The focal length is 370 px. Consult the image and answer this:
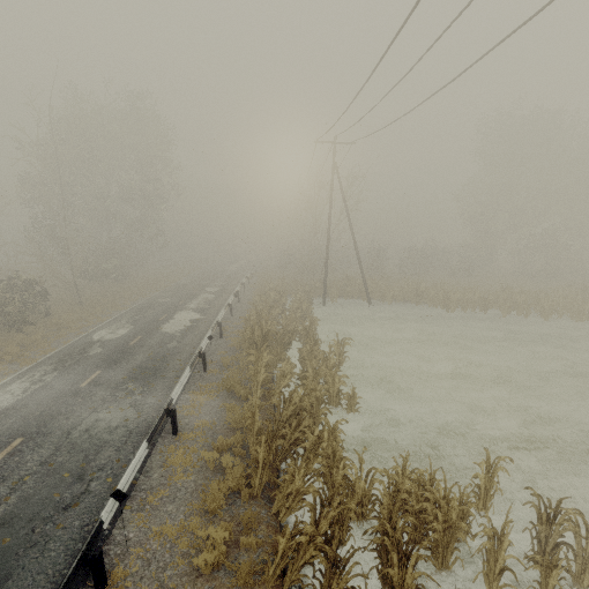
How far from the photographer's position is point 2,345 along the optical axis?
18.2 metres

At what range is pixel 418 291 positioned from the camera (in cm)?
2906

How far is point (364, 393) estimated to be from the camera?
15037 millimetres

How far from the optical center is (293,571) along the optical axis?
6239mm

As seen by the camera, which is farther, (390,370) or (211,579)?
(390,370)

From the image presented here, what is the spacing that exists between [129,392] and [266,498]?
7.43m

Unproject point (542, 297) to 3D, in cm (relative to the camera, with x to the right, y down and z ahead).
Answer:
(1639, 31, 2492)

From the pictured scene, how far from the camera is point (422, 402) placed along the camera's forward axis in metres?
14.2

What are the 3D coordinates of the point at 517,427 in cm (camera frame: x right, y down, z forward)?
(753, 455, 1236)

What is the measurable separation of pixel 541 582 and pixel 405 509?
2511mm

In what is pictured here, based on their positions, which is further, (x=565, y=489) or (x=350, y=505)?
(x=565, y=489)

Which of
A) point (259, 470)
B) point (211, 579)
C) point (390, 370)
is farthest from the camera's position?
point (390, 370)

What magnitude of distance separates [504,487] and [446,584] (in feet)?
12.3

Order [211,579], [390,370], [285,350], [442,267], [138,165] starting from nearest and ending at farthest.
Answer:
[211,579]
[390,370]
[285,350]
[138,165]
[442,267]

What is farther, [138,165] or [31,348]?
[138,165]

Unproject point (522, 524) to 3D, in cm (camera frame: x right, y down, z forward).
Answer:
(519, 528, 820)

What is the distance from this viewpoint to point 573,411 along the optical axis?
43.9 feet

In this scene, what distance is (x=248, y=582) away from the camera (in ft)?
20.5

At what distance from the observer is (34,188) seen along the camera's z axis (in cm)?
3260

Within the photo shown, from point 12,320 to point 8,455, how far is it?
14.7m

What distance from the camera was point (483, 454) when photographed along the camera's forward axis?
35.7 feet
